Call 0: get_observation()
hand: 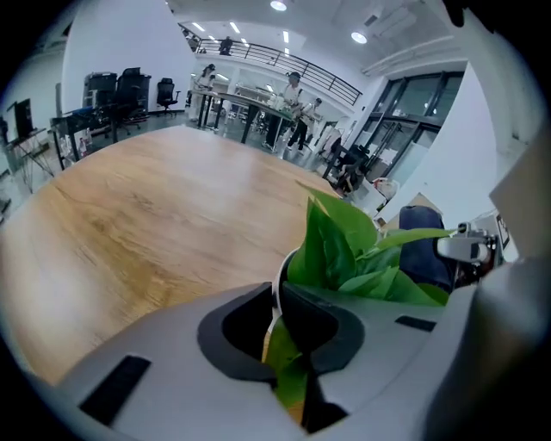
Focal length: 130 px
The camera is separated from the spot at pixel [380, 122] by three hundred nine centimetres.
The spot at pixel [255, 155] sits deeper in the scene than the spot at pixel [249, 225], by thirty-five centimetres.
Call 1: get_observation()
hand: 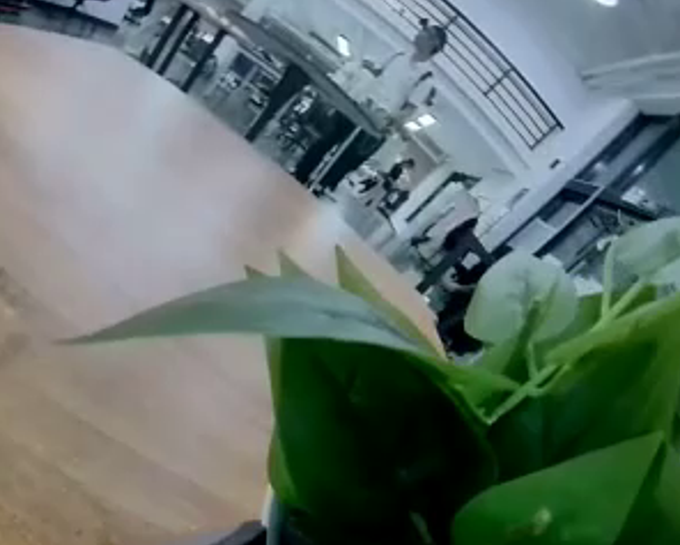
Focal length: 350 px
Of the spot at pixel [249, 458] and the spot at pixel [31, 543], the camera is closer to the spot at pixel [31, 543].
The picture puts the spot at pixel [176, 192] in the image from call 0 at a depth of twenty-four centimetres.
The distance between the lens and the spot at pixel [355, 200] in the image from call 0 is two hundred fifty-three centimetres.
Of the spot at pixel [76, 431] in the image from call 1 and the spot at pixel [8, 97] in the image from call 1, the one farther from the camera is the spot at pixel [8, 97] in the image from call 1.
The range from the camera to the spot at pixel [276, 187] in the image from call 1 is sixty-six centimetres.
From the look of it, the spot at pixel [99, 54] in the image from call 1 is sixty centimetres from the camera.
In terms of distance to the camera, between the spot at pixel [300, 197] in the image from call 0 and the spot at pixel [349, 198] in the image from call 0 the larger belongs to the spot at pixel [349, 198] in the image from call 0.
